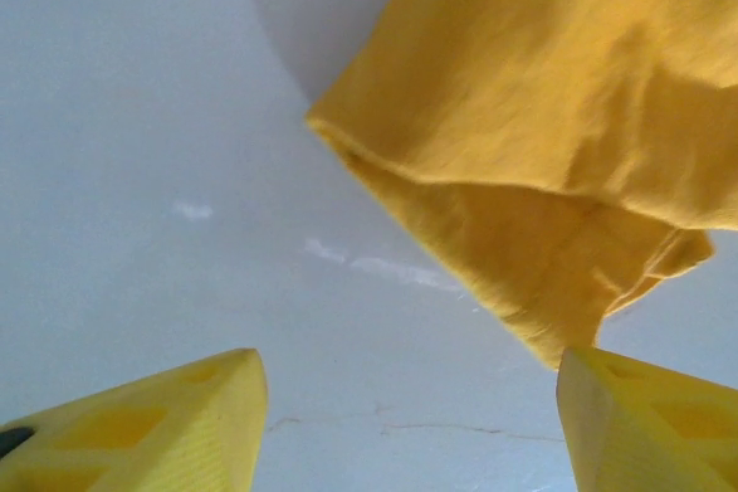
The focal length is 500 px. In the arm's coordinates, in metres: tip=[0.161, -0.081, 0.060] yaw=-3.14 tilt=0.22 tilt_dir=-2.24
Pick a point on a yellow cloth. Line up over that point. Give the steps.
Yellow cloth: pixel (571, 96)
Spot straight below the gripper: (386, 266)
Offset right in the picture: about 0.044 m
Offset up in the picture: about 0.048 m
Picture right, in the arm's axes = (cos(yaw), sin(yaw)) = (cos(-3.14), sin(-3.14)) = (-1.000, -0.002)
Picture up, in the arm's axes = (-sin(yaw), cos(yaw)) = (0.002, -1.000)
Move = offset right * picture right + offset up * picture up = 0.044 * (-1.000, -0.002) + 0.048 * (0.002, -1.000) = (-0.044, -0.048) m
Target = tip + move = (0.161, -0.081) + (-0.044, -0.048) = (0.117, -0.129) m
Distance to move = sqrt((-0.044)^2 + (-0.048)^2) = 0.065 m
Lined up before the move (within 0.02 m)? 0.065 >= 0.02, so no
